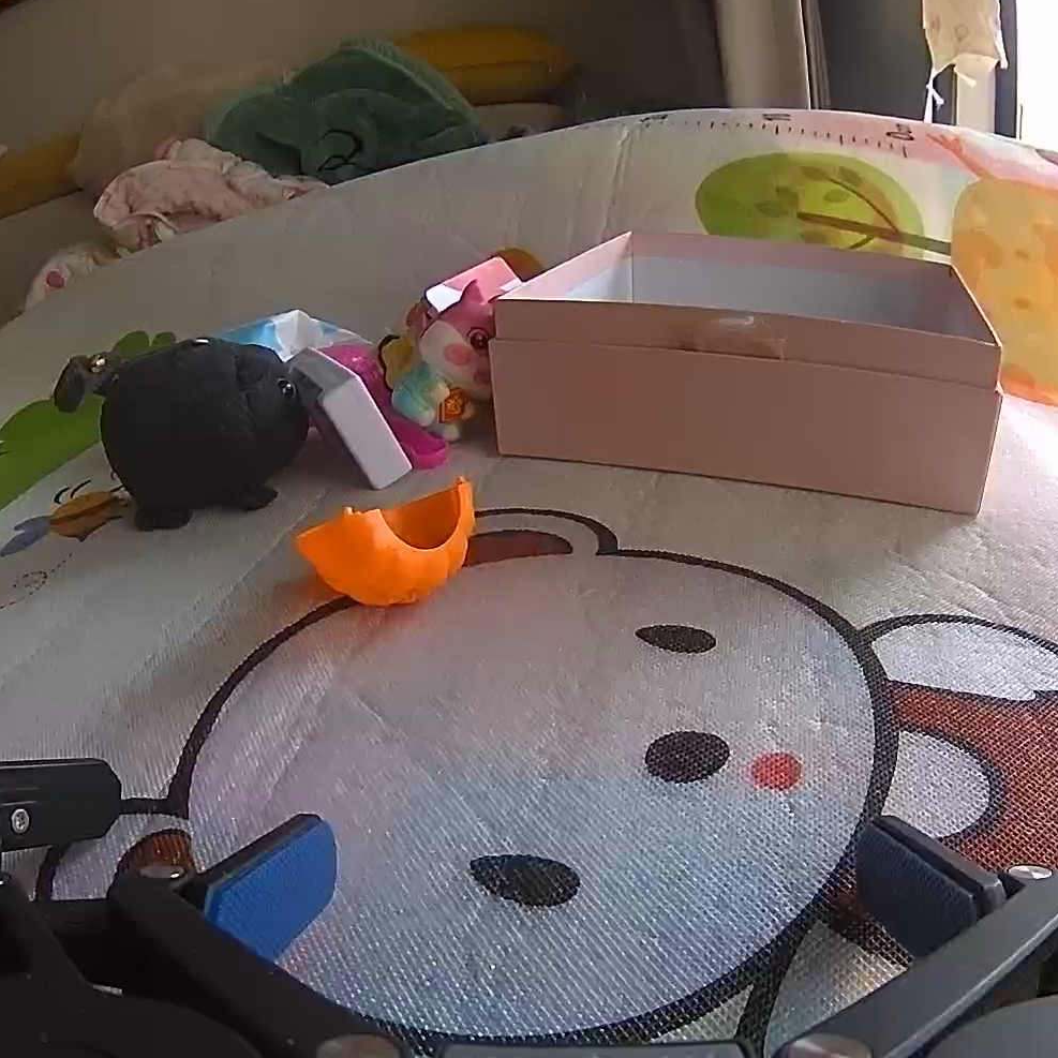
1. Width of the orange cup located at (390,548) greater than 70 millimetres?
no
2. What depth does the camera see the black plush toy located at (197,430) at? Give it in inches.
11.0 inches
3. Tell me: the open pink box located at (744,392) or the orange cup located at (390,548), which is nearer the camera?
the orange cup
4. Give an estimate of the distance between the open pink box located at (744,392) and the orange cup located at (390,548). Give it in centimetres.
14.6 centimetres
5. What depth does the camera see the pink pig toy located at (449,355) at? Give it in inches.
12.6 inches
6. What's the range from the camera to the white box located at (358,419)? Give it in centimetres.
29.5 centimetres
